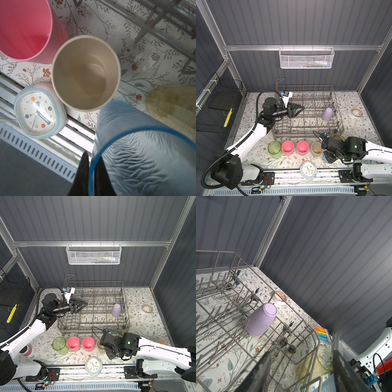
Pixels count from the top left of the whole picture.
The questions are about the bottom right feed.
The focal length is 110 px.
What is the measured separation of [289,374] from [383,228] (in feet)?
2.439

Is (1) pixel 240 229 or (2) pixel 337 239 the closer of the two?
(1) pixel 240 229

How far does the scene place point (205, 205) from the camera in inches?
15.61

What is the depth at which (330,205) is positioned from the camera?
0.570m

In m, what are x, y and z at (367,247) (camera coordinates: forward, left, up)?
(0.555, -0.392, 0.229)

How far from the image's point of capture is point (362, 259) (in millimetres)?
580

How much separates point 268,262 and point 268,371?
793 millimetres

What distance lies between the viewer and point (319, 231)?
0.623 metres

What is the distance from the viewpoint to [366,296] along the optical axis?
0.620 metres

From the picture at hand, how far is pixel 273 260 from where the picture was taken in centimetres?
79.7

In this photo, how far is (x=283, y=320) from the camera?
1.901ft

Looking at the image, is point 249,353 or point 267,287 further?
point 267,287

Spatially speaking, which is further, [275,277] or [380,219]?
[275,277]

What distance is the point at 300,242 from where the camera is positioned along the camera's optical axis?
2.251 feet

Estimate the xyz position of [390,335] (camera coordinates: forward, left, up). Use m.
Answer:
(0.405, -0.381, -0.154)

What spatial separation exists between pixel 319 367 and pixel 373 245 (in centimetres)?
59.7

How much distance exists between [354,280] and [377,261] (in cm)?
14.0
